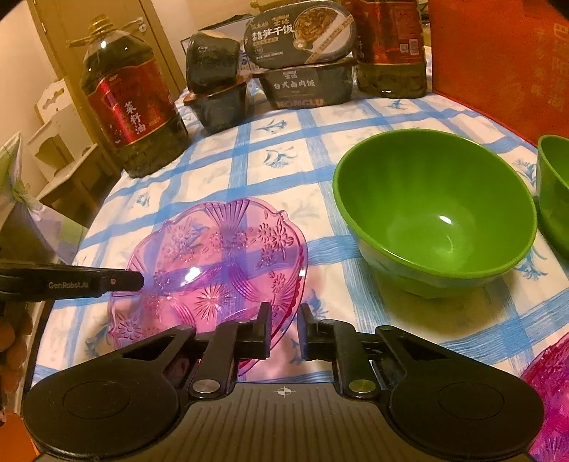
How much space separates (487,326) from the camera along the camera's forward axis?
0.499 ft

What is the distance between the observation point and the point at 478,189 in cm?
17.7

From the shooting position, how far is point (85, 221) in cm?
121.9

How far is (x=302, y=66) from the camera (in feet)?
1.292

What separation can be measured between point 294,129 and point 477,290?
35.7 centimetres

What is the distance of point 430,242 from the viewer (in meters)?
0.209

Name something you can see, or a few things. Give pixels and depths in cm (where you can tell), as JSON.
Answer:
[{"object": "big oil bottle", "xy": [132, 107], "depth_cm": 36.8}, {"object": "clear pink embossed plate", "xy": [221, 256]}, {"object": "black bar", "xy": [121, 281], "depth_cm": 18.0}, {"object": "large green bowl", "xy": [434, 206], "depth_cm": 21.8}]

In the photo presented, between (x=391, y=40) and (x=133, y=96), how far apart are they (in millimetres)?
473

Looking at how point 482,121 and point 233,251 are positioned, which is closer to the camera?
point 233,251

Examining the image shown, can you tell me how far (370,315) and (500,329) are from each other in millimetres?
110

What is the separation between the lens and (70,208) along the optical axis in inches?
45.28

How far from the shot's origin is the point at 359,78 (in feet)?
1.517

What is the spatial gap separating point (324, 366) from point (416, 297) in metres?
0.088

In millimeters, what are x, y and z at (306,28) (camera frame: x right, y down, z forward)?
(41, -391, 356)

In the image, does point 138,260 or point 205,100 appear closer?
point 138,260

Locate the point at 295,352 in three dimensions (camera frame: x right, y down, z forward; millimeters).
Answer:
(9, 78, 184)

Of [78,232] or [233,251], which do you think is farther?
[78,232]

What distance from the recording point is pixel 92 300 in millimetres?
275
